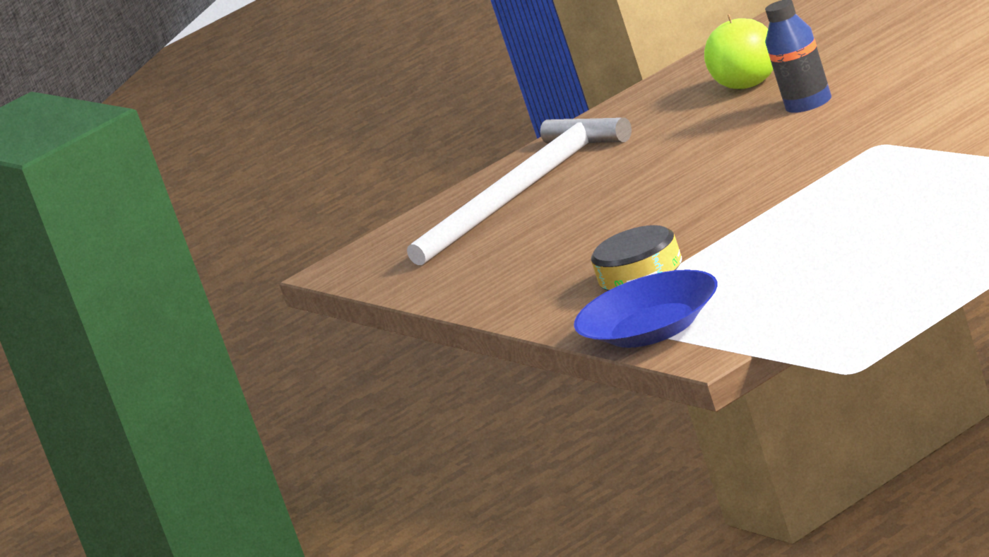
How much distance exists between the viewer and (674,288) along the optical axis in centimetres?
343.8

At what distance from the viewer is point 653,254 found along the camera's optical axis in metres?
3.487

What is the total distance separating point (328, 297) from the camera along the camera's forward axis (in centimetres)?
376.8

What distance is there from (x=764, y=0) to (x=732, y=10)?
54 mm

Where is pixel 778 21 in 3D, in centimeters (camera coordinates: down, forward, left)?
(-27.0, 379.4, -29.8)

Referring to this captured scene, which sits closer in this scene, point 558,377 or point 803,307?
point 803,307

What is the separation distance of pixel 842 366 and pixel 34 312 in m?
2.181

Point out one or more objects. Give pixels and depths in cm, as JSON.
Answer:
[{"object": "bottle", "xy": [795, 59], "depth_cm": 379.7}, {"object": "hammer", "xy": [520, 178], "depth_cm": 385.3}]

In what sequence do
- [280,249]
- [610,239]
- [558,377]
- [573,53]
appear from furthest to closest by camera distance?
[280,249] > [558,377] > [573,53] > [610,239]

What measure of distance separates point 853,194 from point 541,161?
447mm

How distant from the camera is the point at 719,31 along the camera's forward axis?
3924 mm

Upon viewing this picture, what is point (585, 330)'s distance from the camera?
3.395 meters

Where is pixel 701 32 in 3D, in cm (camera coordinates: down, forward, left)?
(-31.9, 467.2, -26.9)

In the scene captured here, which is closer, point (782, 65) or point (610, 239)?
point (610, 239)

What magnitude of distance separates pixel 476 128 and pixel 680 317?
11.728ft

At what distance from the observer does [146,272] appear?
16.601ft

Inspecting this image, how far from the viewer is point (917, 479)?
194.16 inches

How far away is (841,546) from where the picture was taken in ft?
15.810
